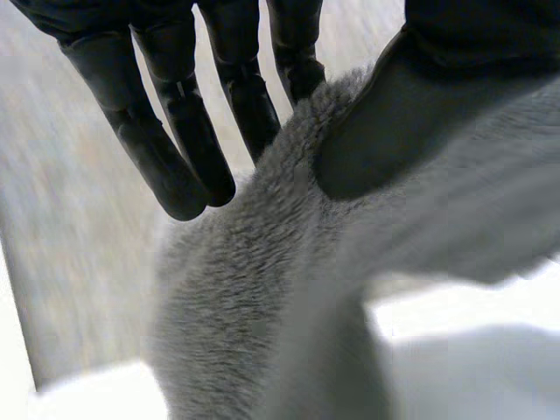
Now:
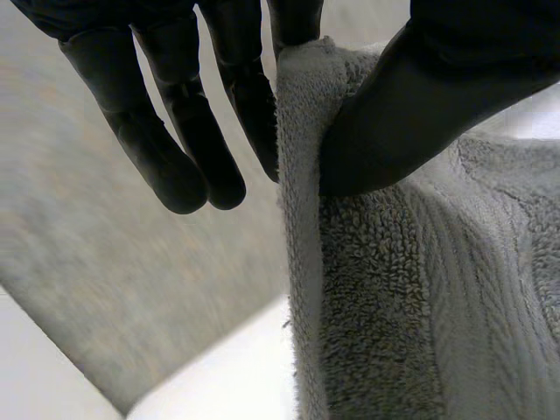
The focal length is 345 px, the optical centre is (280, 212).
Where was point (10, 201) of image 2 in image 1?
[42, 155]
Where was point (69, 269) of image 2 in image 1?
[60, 232]
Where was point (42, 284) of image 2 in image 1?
[31, 235]
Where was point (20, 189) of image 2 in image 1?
[55, 148]
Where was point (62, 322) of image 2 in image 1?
[30, 276]
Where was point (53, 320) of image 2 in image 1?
[23, 271]
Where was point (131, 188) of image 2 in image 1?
[146, 185]
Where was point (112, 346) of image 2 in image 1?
[61, 318]
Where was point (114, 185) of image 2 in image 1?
[132, 176]
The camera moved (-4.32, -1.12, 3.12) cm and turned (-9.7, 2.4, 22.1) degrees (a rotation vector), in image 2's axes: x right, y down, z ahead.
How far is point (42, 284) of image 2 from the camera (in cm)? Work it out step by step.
Match in image 1: (31, 235)
Lens distortion: small
With the camera's turn undone = (31, 235) rotated by (9.7, -2.4, -22.1) degrees = (30, 274)
Parallax in x = 30 − 42 = -12 px
Pixels from centre = 30 − 280 = -250 px
Depth = (focal length × move right − pixels from centre × move ahead) / parallax = (345 × (-4.32) − (-250) × 3.12) / (-12) = (-1490.4 − (-780)) / (-12) = -710.4 / (-12) = 59.2 cm
